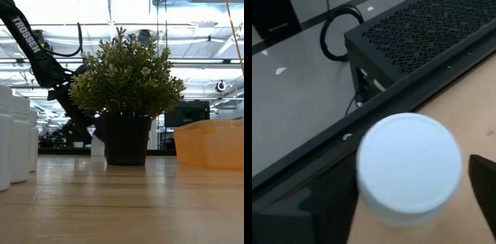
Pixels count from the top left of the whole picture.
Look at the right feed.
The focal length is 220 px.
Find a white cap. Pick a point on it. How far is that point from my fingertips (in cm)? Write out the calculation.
Where the fingertips would meet: at (413, 162), depth ≈ 11.0 cm
White cap: at (410, 167), depth ≈ 7.3 cm
Ahead = object depth − fingertip depth = 7.3 − 11.0 = -3.7 cm
Right of the fingertips ≈ -0.4 cm
Down from the fingertips ≈ -0.5 cm
Distance = √(ahead² + right² + down²) = √((-3.7)² + (-0.4)² + (-0.5)²) = 3.8 cm
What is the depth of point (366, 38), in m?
0.56
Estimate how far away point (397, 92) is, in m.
0.14
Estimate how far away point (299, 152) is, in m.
0.12
